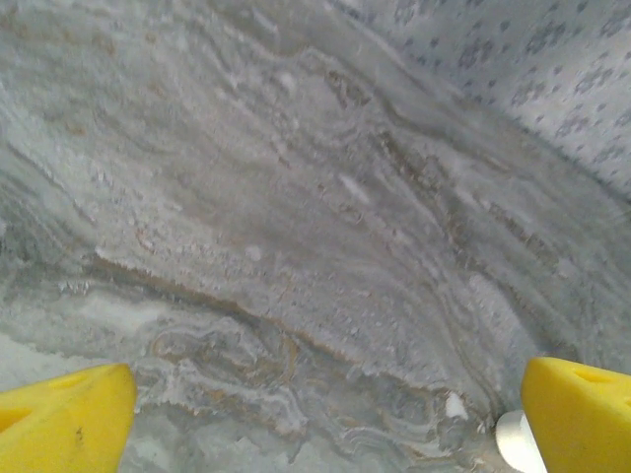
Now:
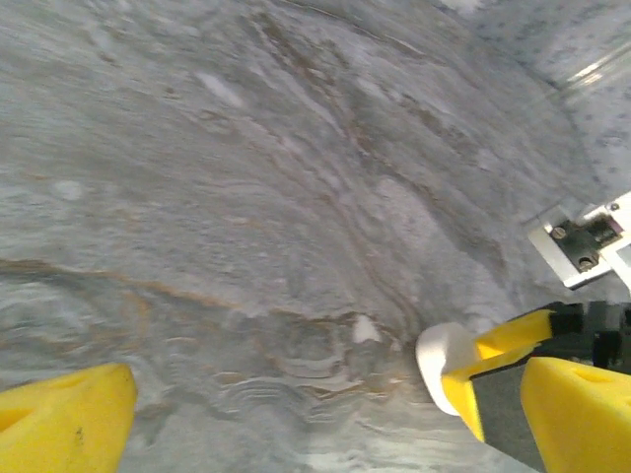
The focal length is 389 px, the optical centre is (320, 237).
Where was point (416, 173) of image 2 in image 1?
[502, 273]
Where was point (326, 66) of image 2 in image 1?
[431, 176]
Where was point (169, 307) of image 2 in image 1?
[310, 354]
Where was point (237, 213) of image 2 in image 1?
[361, 287]
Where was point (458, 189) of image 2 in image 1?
[539, 293]
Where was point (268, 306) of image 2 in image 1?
[380, 368]
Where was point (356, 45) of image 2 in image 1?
[454, 160]
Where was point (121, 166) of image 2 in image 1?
[287, 240]
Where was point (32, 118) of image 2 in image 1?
[237, 200]
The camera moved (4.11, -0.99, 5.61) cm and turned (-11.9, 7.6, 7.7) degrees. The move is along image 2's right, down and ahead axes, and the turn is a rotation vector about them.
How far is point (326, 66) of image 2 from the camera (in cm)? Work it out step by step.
In image 1: (431, 176)
Lens distortion: small
Corrected for the turn = (431, 176) rotated by (11.9, -7.6, -7.7) degrees = (367, 81)
Parallax in x = 367 − 326 = 41 px
Pixels from centre = 367 − 320 = 47 px
Depth = (focal length × move right − pixels from centre × move ahead) ÷ parallax = (389 × 4.11 − 47 × 5.61) ÷ 41 = (1598.79 − 263.67) ÷ 41 = 1335.12 ÷ 41 = 32.6 cm
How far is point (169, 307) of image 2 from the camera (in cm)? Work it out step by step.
In image 1: (310, 354)
Lens distortion: small
Corrected for the turn = (310, 354) rotated by (11.9, -7.6, -7.7) degrees = (269, 274)
Parallax in x = 269 − 169 = 100 px
Pixels from centre = 269 − 320 = -51 px
Depth = (focal length × move right − pixels from centre × move ahead) ÷ parallax = (389 × 4.11 − (-51) × 5.61) ÷ 100 = (1598.79 − (-286.11)) ÷ 100 = 1884.9 ÷ 100 = 18.8 cm
